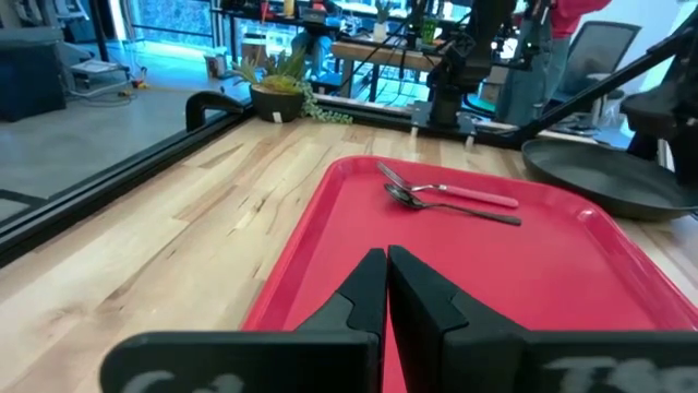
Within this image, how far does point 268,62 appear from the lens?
25.67 inches

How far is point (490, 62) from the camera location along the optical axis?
617mm

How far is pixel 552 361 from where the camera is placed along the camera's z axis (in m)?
0.036

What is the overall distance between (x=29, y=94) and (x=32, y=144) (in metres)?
0.604

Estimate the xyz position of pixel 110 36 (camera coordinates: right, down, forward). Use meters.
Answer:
(-2.557, -1.732, 3.695)

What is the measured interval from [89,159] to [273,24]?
2.253 m

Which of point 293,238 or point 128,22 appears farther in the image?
point 128,22

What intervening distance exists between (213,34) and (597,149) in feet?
13.447

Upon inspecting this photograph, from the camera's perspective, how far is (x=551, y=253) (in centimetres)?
37.8

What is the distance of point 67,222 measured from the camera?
0.321 meters

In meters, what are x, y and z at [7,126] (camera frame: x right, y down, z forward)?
(-2.267, -0.488, 2.299)

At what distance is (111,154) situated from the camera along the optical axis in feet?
6.972

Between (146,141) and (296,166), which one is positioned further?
(146,141)

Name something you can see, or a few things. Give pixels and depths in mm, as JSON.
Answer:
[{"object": "spoon", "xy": [453, 205], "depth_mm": 434}, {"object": "plate", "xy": [611, 176], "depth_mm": 563}]

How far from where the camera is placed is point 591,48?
8.994 feet

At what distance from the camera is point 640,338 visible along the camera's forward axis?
0.035 metres

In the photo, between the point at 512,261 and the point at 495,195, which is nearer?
the point at 512,261

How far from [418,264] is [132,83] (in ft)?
12.850
